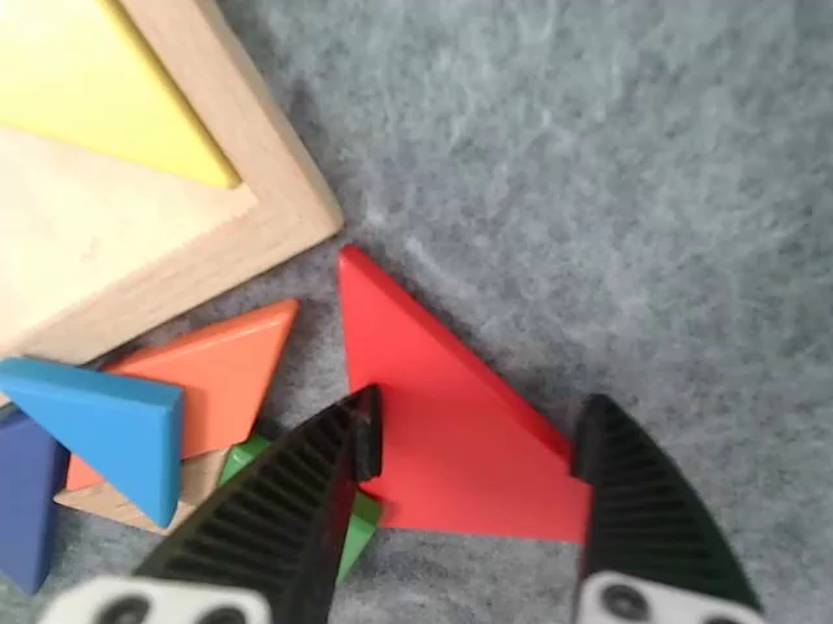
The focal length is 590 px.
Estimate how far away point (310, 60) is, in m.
0.100
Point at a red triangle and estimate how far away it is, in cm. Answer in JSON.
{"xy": [475, 462], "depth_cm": 13.4}
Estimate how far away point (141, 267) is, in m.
0.116
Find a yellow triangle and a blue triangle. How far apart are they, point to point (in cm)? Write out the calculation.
Yellow triangle: at (85, 83), depth ≈ 10.2 cm
Blue triangle: at (117, 421), depth ≈ 12.3 cm
Difference in the image plane ≈ 6.2 cm
Depth difference = 12.3 - 10.2 = 2.1 cm
Total distance = sqrt(difference in the image plane^2 + depth difference^2) = sqrt(6.2^2 + 2.1^2) = 6.5 cm
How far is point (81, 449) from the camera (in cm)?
12.6
